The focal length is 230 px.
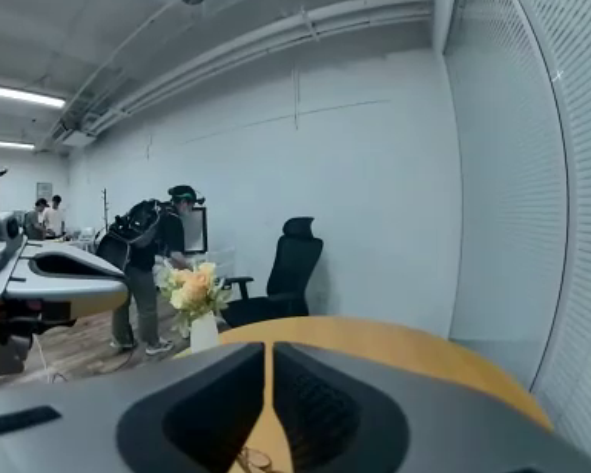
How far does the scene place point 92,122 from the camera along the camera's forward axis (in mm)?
2734

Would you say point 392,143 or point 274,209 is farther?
point 274,209

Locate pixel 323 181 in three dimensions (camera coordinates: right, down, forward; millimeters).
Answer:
(251, -485, 2029)

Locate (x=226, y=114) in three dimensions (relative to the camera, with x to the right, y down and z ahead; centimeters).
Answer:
(-76.4, -138.9, 234.1)

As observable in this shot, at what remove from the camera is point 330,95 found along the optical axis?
1.92 metres

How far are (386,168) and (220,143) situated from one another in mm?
1764

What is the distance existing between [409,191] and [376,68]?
1.13 m

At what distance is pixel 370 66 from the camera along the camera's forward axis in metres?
1.75

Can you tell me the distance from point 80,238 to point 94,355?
3.18 metres

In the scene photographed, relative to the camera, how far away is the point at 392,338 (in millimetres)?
741

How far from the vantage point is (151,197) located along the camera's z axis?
113.43 inches

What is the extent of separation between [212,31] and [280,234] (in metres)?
2.51

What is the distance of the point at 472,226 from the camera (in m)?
1.25

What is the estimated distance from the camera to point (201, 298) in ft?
1.49

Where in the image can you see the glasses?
(264,467)

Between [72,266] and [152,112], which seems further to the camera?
[152,112]

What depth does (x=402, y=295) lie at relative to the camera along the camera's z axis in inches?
71.63

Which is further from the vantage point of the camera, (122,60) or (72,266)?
(122,60)
